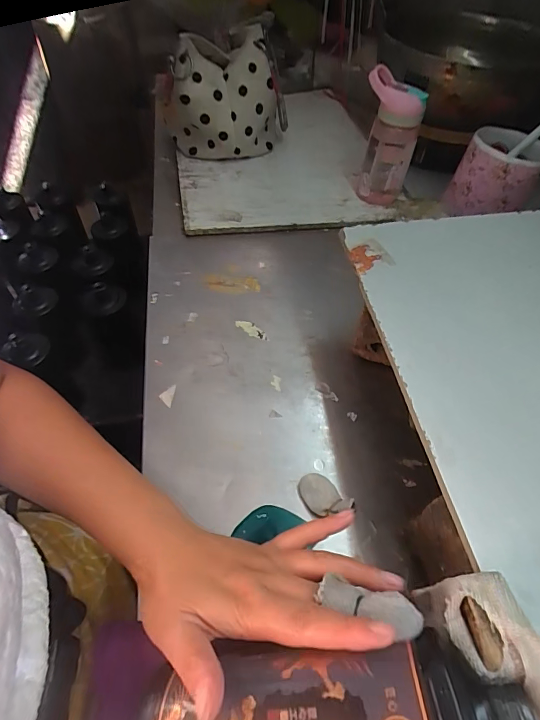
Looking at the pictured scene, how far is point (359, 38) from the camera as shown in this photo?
3.267 ft

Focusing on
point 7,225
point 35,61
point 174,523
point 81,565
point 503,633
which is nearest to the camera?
point 503,633

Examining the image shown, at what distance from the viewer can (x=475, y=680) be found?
210 millimetres

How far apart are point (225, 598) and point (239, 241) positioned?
19.04 inches

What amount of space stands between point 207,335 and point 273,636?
0.341 metres

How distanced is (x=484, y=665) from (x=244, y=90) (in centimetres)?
71.9

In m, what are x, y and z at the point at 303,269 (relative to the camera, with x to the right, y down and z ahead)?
(0.048, -0.129, 0.580)

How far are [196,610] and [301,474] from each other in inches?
7.02

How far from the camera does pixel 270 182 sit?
0.659 m

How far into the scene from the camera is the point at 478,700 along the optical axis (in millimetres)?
207

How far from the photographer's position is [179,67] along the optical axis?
57.6 cm

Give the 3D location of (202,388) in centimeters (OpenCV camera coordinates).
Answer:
(-7.7, 3.2, 46.2)

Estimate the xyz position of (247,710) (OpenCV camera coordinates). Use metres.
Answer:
(-0.012, 0.178, 0.207)

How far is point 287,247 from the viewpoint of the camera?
605 mm

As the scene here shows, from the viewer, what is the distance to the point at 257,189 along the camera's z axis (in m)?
0.656

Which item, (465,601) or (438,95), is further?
(438,95)

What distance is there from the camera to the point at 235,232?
61.8 centimetres

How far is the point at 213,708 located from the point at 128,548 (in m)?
0.121

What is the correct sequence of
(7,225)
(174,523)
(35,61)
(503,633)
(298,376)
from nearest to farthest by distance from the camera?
(503,633) < (174,523) < (298,376) < (7,225) < (35,61)

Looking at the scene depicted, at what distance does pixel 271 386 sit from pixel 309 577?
0.233 m

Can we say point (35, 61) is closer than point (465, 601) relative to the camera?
No

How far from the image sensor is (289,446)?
0.421 metres

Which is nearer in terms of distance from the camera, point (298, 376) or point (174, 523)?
point (174, 523)
